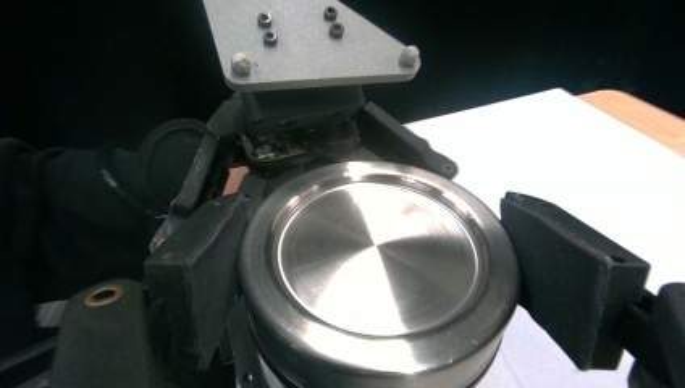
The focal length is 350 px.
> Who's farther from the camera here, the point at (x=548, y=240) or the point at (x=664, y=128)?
The point at (x=664, y=128)
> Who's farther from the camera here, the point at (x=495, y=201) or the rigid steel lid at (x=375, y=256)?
The point at (x=495, y=201)
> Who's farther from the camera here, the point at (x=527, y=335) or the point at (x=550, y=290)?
The point at (x=527, y=335)
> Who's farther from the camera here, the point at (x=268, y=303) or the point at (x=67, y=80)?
The point at (x=67, y=80)
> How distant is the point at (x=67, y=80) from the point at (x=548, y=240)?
97.2 centimeters
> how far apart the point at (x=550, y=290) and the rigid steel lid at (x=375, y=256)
4.0 centimeters
